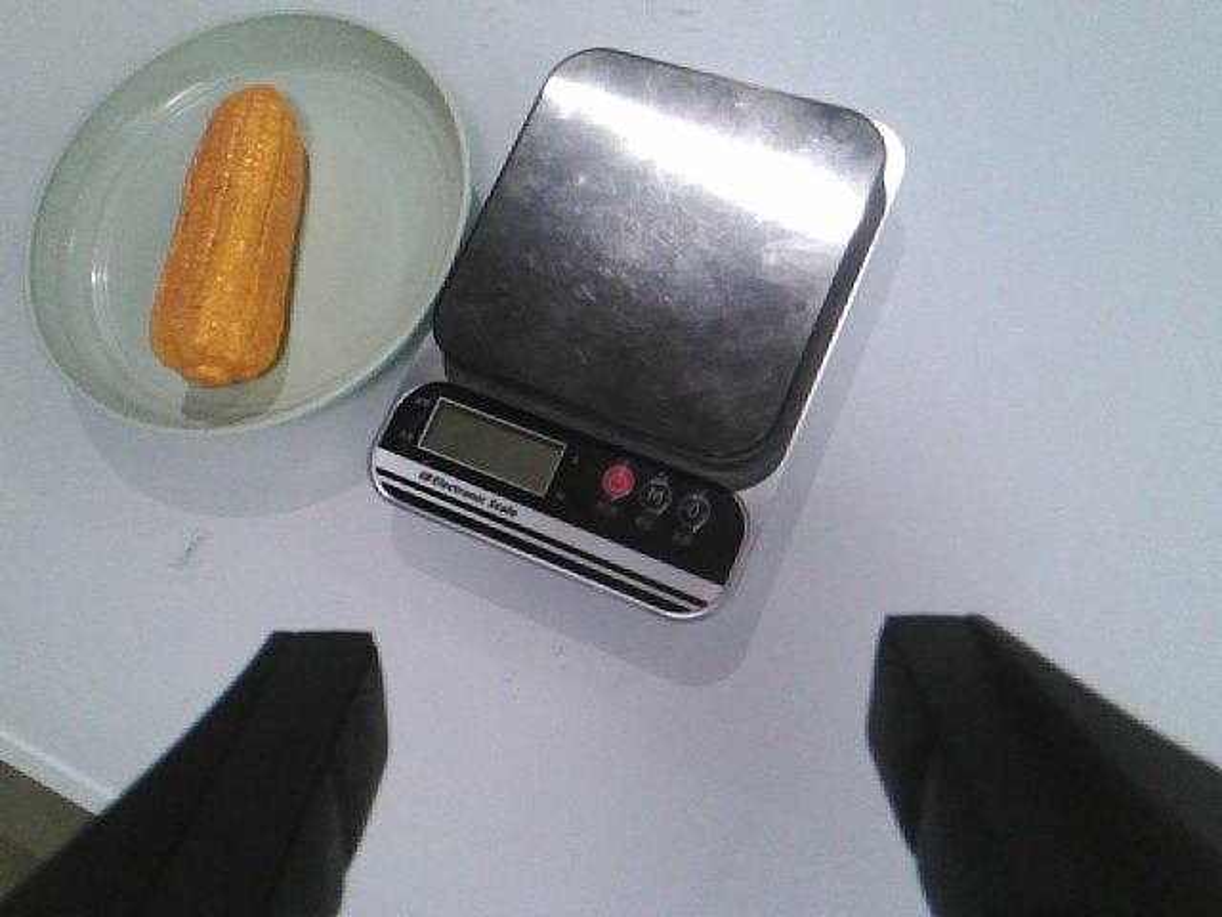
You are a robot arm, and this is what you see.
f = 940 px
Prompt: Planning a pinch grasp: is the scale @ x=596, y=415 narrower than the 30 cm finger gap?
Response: yes

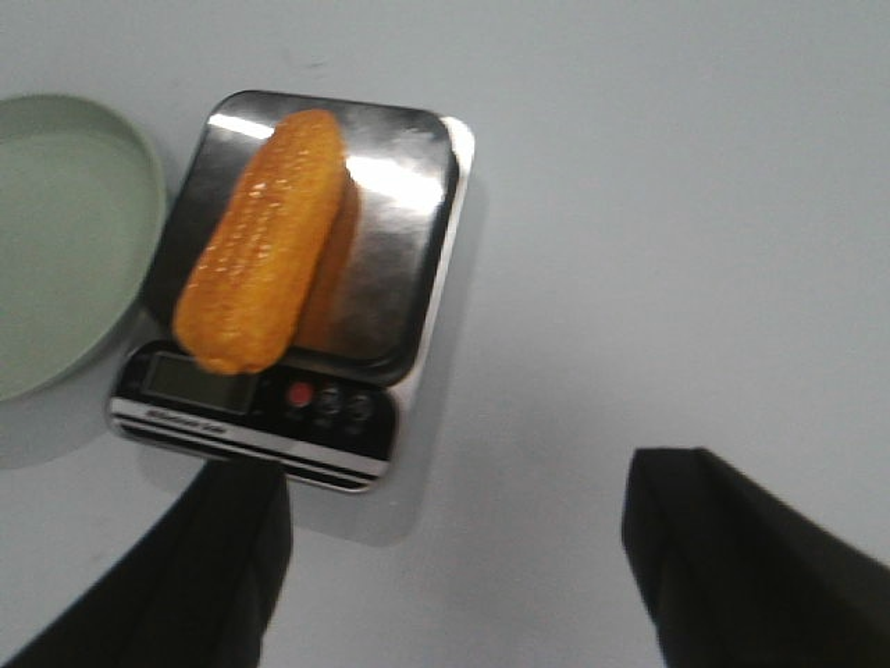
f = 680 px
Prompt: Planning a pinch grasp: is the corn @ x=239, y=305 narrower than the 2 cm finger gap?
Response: no

